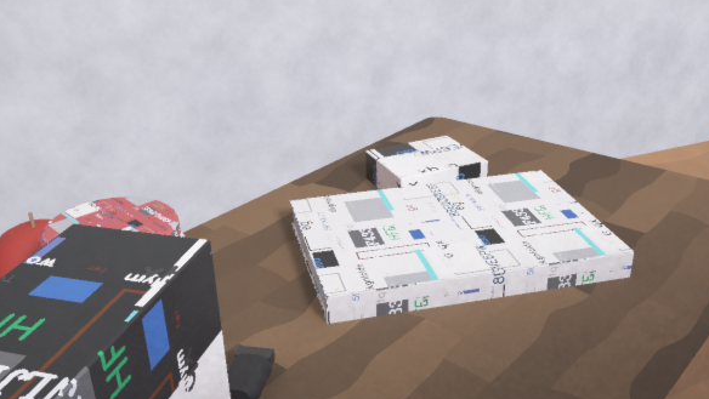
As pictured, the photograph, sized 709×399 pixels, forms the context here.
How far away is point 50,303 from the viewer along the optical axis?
24.5cm

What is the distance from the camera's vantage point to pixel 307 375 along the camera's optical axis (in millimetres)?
484

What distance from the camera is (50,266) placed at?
0.27 meters

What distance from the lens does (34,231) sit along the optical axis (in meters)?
0.53

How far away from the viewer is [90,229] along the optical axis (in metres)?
0.29

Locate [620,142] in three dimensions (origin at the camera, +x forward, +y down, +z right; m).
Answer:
(1.262, -0.092, 0.432)

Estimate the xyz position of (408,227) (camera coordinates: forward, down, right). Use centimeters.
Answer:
(61.5, 2.2, 4.3)

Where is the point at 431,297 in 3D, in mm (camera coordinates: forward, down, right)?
(546, 69, 54)

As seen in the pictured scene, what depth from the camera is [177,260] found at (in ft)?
0.88

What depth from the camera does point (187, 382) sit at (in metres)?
0.28

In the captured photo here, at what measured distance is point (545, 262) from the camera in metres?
0.56

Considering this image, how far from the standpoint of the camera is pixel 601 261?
0.57 metres
